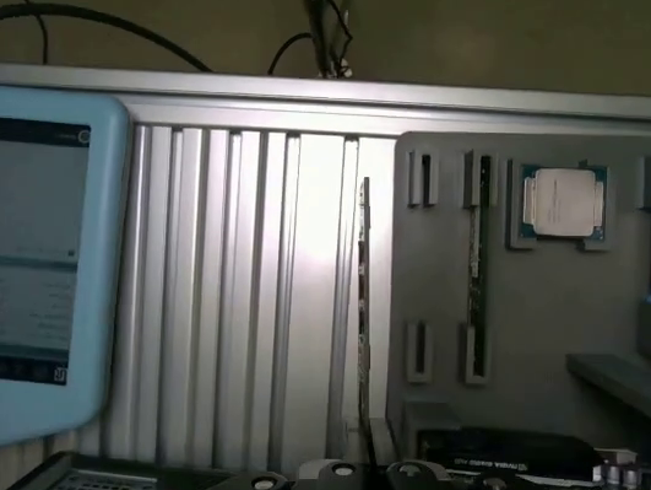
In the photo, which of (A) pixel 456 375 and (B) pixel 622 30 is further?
(B) pixel 622 30

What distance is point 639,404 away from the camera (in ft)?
0.777

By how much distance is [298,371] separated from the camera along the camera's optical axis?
33.0 centimetres

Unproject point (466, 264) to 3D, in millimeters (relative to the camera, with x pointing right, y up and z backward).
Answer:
(93, -13, -318)

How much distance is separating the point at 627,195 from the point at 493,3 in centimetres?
104.0

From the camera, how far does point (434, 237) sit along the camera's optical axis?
319mm

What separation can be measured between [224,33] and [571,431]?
115.9 centimetres

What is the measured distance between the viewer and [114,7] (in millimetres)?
1199

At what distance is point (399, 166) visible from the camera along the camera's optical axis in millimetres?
323

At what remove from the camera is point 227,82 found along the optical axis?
33.0cm

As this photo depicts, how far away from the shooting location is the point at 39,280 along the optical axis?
303mm

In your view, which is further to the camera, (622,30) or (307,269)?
(622,30)

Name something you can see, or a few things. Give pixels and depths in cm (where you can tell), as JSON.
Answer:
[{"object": "ram", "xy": [362, 307]}, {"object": "light blue tablet", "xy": [10, 258], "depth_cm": 30.4}, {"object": "grey parts tray", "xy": [526, 319], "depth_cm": 31.6}, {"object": "ribbed metal table", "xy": [244, 295], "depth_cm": 33.1}, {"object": "loose processor", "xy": [563, 203], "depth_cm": 30.2}]

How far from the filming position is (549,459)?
24.4 cm

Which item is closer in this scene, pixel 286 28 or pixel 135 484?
pixel 135 484

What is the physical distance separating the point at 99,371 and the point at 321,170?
19.3 centimetres

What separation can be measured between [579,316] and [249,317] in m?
0.221

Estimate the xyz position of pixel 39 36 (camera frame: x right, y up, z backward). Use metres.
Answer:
(-0.715, 0.522, -1.205)
